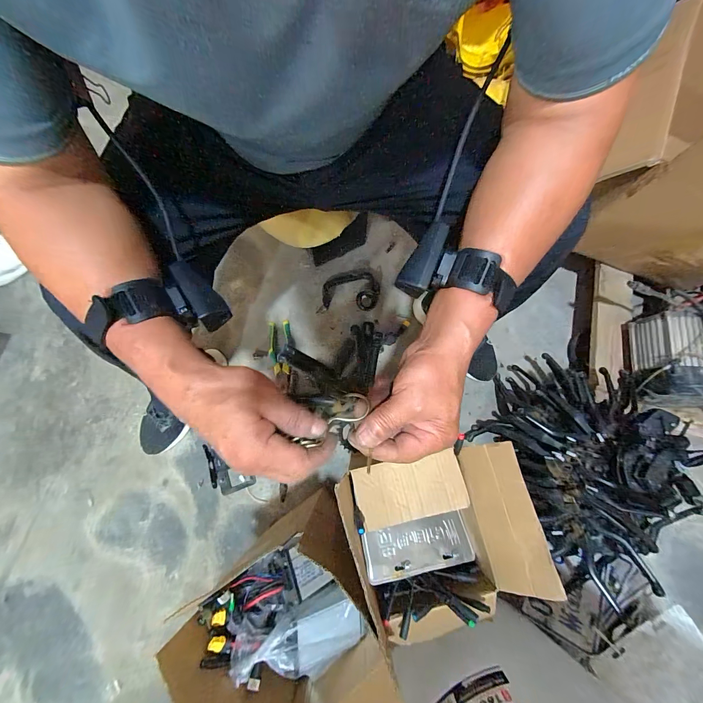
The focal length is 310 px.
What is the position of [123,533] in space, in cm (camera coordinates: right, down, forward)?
(-50.0, 39.9, 67.3)

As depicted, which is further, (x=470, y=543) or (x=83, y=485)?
(x=83, y=485)

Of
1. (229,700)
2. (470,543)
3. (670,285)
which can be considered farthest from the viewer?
(670,285)

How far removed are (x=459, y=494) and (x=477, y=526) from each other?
56mm

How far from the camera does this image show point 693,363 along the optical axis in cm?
53.8

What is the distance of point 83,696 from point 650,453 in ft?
3.734

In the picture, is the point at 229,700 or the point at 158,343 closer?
the point at 158,343

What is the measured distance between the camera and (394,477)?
44.1cm

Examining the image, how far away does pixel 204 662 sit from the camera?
0.354 m

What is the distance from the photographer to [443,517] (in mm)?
478

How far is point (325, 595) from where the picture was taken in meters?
0.447

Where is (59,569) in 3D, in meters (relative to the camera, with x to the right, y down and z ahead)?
(-0.630, 0.471, 0.663)

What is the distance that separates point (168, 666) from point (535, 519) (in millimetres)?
439

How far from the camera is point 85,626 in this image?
64.0 centimetres

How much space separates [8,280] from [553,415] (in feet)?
4.571

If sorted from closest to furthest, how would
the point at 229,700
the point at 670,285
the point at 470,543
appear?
the point at 229,700, the point at 470,543, the point at 670,285

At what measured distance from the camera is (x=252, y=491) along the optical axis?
2.289 feet

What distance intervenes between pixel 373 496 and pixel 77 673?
0.751 metres

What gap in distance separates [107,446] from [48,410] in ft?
0.560

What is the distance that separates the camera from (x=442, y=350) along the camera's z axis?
26.1cm

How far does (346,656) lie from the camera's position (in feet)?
1.487

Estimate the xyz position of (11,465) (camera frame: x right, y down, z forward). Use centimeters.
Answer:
(-78.5, 26.4, 71.0)

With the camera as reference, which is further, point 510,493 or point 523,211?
point 510,493
